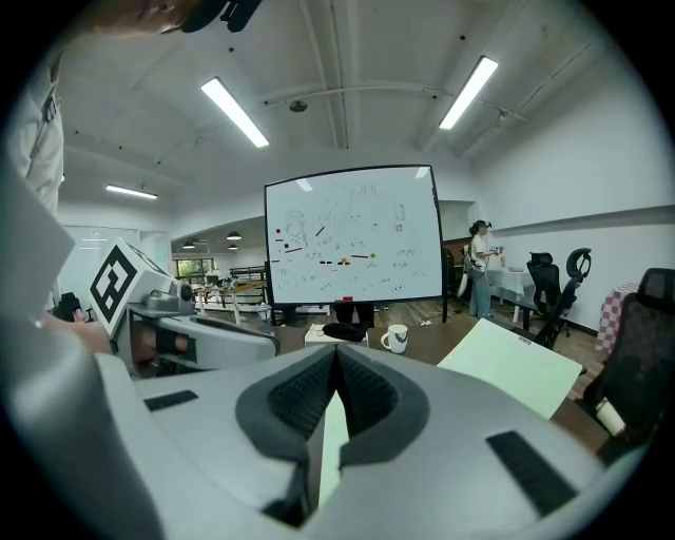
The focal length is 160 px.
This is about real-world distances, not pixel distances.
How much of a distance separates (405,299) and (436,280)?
0.23 m

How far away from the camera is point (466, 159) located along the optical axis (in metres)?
2.55

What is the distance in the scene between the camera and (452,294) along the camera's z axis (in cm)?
306.7

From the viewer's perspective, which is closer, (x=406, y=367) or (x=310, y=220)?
(x=406, y=367)

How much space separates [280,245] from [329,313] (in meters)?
2.35

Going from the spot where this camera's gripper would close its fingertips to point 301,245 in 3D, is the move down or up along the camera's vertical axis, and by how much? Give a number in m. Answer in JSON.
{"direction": "up", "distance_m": 0.201}

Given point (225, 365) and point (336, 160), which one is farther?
point (336, 160)

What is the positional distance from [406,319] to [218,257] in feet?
17.62

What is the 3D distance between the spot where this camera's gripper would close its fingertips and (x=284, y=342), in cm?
71.2

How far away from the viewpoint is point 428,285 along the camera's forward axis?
37.01 inches

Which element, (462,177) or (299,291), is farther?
(462,177)

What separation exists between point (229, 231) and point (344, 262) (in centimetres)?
462.2

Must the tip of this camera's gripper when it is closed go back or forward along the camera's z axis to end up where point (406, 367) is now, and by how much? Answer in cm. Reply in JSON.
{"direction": "back", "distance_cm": 4.2}

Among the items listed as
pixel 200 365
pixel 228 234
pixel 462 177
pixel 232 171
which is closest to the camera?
pixel 200 365

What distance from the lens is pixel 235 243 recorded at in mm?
4310

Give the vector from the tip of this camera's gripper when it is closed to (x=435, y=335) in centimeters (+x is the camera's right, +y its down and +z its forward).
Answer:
(45.2, 25.7, 51.2)

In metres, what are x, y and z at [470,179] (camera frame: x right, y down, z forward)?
(2.933, -1.905, 2.598)

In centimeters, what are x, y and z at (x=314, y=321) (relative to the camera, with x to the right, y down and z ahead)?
(-39.1, 99.1, 282.6)

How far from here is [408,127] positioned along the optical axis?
227.1cm

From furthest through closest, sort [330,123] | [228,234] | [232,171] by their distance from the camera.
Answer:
[228,234] > [232,171] > [330,123]

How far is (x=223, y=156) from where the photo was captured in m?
2.71

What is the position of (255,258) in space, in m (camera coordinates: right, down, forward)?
(-2.321, -0.239, 4.322)

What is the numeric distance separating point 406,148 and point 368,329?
3669 mm

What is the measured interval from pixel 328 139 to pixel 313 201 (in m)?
2.80

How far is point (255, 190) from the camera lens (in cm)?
312.4

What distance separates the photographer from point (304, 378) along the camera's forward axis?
70 millimetres

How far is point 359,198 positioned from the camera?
969mm
